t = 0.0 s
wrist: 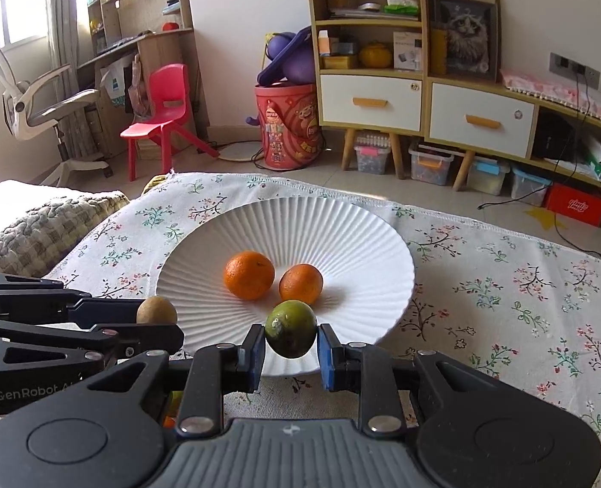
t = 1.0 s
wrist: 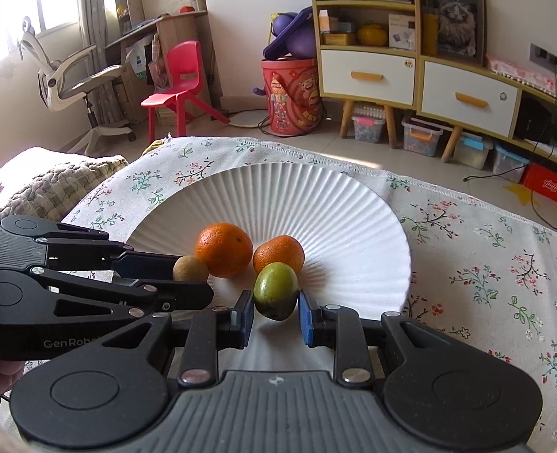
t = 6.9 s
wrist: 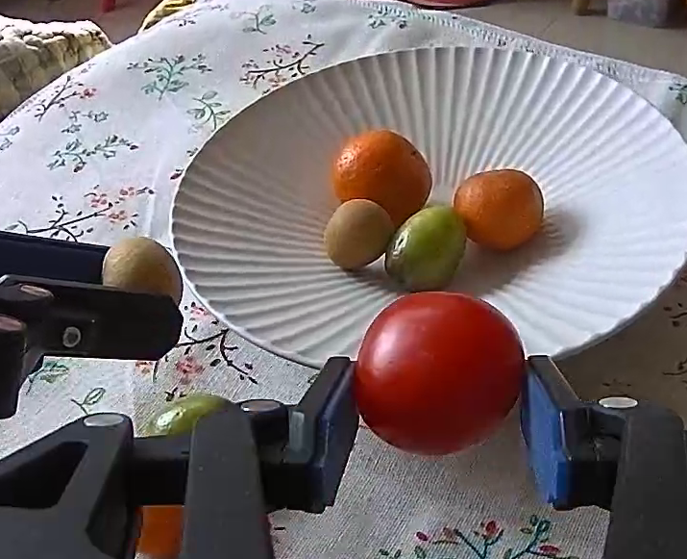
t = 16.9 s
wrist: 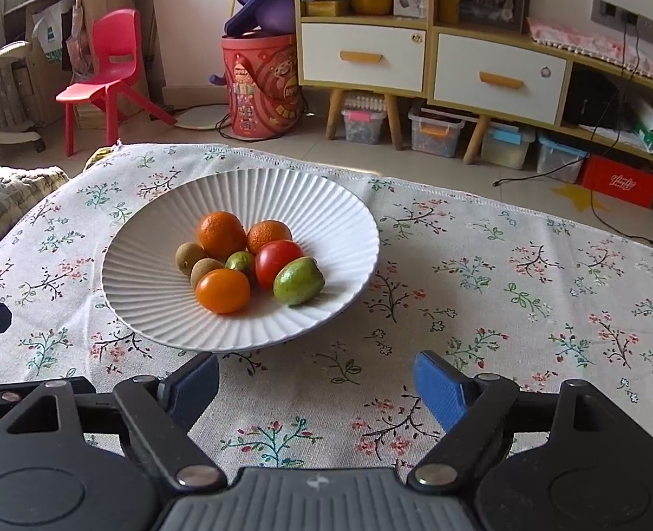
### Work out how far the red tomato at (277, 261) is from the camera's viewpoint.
Close to 10.6 inches.

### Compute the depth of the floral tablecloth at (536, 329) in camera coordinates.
Roughly 10.9 inches.

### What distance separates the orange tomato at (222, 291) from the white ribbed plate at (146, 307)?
About 2.2 inches.

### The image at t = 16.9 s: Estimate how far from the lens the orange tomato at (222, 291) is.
Looks like 10.1 inches.

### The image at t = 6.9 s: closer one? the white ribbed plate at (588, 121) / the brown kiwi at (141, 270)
Should be the brown kiwi.

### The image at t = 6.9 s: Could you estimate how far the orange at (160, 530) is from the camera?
Depth: 8.0 inches.

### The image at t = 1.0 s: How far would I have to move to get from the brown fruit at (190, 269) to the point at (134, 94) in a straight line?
That's roughly 78.1 inches.

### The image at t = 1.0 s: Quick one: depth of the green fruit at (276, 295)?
Depth: 5.2 inches.

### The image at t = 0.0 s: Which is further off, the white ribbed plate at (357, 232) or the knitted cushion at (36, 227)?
The knitted cushion, I'd say.

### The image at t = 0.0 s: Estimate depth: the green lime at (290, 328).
Around 5.2 inches.

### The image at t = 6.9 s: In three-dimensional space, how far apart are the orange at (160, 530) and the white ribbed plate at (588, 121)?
Just about 9.5 inches.

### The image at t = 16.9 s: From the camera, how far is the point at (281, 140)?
Looks like 49.9 inches.

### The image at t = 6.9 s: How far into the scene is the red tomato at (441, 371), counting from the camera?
I'd estimate 5.0 inches.

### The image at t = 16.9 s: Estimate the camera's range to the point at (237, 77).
About 45.7 inches.

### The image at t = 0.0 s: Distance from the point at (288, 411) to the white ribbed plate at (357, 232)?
approx 6.8 inches

